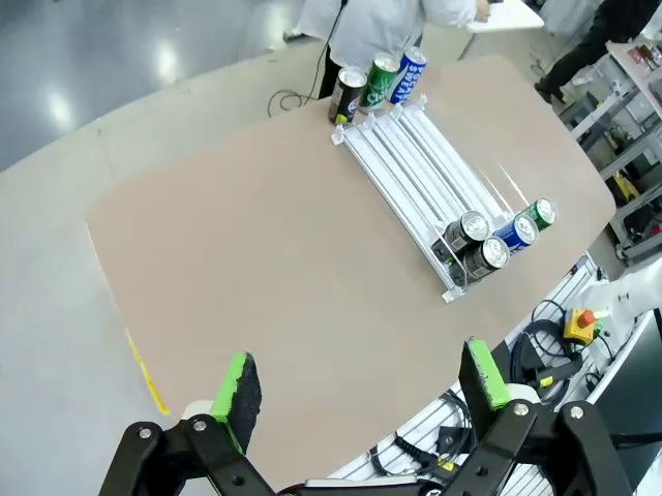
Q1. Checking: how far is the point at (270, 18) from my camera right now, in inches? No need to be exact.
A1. Around 80 in.

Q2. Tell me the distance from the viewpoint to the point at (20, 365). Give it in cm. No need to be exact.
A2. Estimated at 110 cm.

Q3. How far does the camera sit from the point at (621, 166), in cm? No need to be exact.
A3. Roughly 167 cm.

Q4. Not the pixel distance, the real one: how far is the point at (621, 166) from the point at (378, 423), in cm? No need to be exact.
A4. Around 211 cm, point to point.

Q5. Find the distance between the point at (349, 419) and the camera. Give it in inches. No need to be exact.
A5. I'd say 21 in.

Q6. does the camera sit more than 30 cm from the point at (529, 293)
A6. yes

